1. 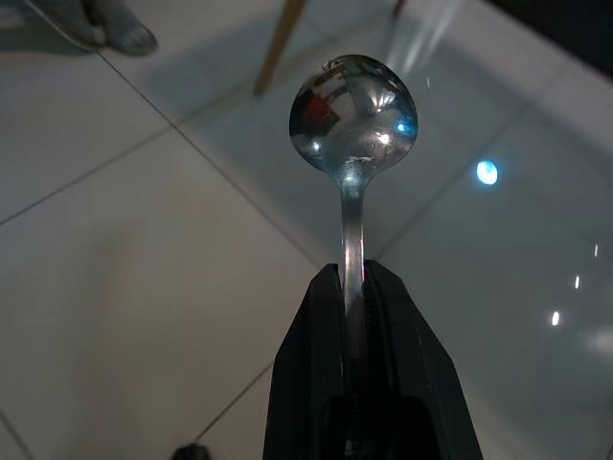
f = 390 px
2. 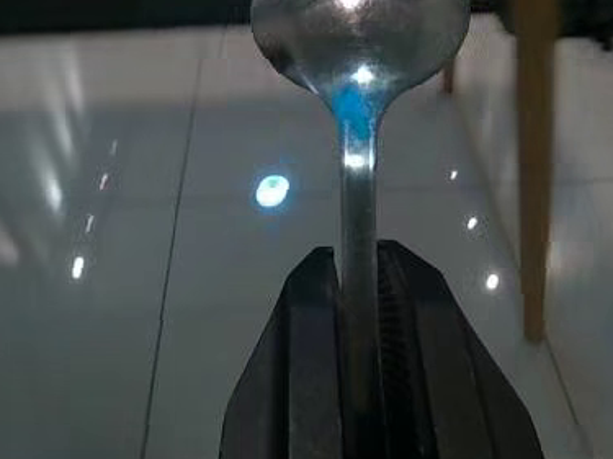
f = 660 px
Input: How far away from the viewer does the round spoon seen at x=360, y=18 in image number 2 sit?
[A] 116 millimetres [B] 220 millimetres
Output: [A]
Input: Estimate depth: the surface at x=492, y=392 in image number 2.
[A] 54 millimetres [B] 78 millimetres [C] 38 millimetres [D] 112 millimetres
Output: [B]
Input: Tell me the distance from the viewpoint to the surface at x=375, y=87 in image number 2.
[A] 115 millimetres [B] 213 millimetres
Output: [A]
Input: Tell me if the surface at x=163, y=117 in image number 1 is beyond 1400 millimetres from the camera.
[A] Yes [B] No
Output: [B]
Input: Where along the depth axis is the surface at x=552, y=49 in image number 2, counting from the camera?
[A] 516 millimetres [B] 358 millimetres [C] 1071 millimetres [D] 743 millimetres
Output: [D]
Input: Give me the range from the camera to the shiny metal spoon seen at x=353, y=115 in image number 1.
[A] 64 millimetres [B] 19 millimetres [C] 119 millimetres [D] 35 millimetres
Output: [C]
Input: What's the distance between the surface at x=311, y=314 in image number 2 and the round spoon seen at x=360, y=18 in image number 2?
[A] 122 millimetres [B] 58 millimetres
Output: [B]
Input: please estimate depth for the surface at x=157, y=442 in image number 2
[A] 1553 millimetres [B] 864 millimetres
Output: [B]
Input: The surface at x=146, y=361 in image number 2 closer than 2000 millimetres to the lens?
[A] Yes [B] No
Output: [A]
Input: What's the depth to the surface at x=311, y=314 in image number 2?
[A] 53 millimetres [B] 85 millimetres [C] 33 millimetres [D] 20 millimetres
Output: [B]
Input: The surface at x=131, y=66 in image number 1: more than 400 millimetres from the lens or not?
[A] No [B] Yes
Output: [B]
